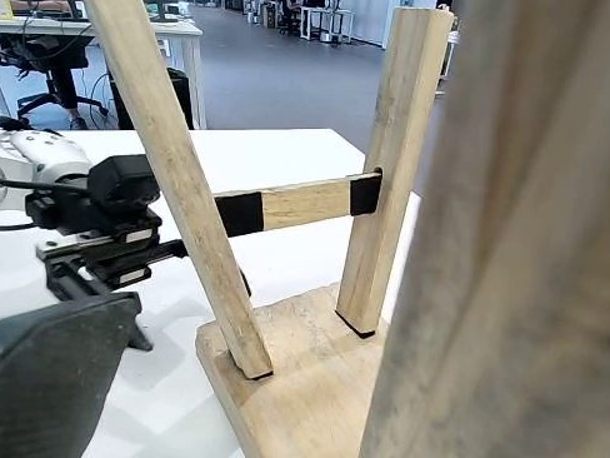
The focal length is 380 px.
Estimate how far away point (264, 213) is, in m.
0.222
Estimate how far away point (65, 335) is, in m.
0.070
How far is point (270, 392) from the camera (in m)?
0.250
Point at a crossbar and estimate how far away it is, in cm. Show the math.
Pixel: (301, 203)
Edge pixels: (297, 184), (303, 225)
Apparent span = √((303 - 297)² + (225 - 184)²) = 41 px
True span ≈ 2.5 cm
Depth = focal length × true span / apparent span = 380 × 2.5 / 41 = 23.2 cm
